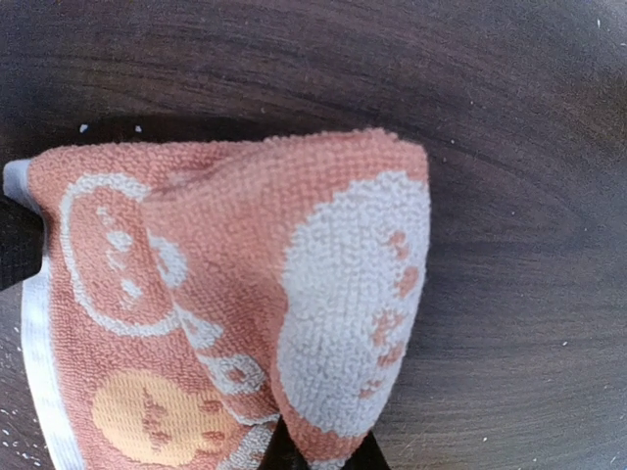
> How much distance separates the camera from the spot at <542, 295>?
About 5 inches
> How far back from the lens is the spot at <102, 100>?
About 3 inches
> Determine whether the spot at <84, 115> is positioned at a distance of less than 2.5 inches from the camera. Return a boolean.
False
> Estimate the distance between the camera and the spot at <98, 416>.
About 3 inches
> Checking: how far is the spot at <393, 132> from my camera right now?
About 4 inches
> Please tell me the depth of the spot at <572, 355> as seen from the camera.
About 5 inches
> Give me the range from the camera to the spot at <384, 28>.
About 4 inches
